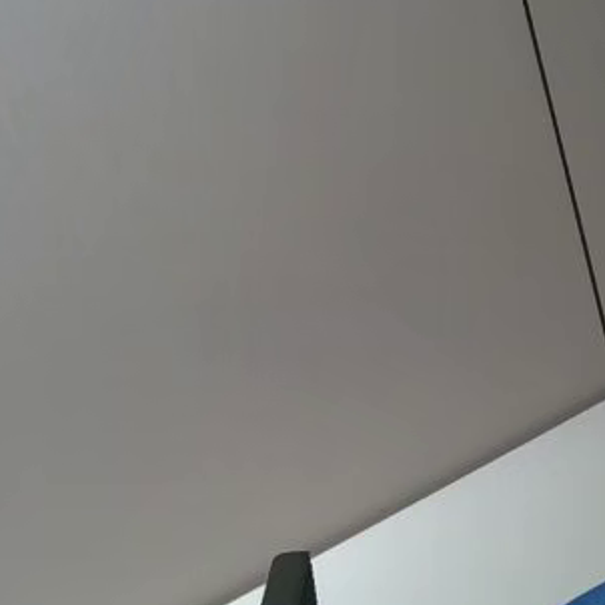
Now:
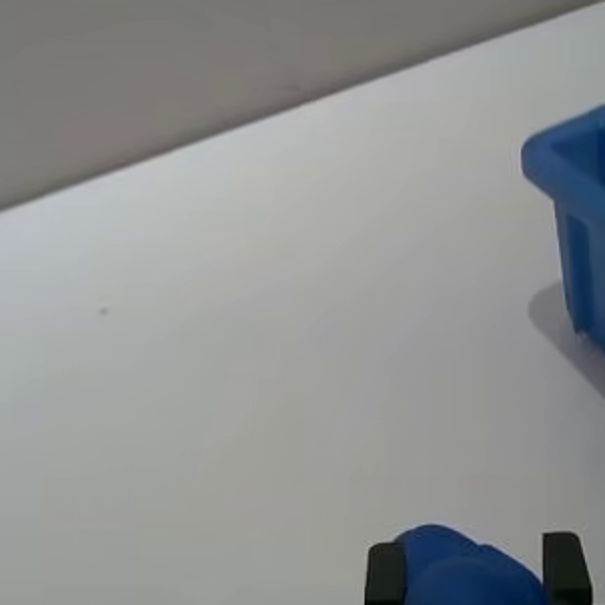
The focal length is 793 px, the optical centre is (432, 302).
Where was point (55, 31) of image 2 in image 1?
out of view
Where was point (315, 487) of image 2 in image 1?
out of view
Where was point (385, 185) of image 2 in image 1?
out of view
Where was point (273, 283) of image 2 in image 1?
out of view
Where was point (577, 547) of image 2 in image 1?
on the gripper
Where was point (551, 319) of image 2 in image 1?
out of view
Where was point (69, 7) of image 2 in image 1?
out of view
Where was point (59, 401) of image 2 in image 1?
out of view
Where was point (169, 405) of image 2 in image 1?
out of view
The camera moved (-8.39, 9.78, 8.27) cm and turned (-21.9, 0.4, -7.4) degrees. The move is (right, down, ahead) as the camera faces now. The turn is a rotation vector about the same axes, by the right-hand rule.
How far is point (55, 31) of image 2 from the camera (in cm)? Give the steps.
Same point in image 1: out of view, so can't triangulate
Depth ≈ 39.8 cm
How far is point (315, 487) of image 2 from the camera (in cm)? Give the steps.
Same point in image 1: out of view, so can't triangulate
Depth ≈ 24.1 cm
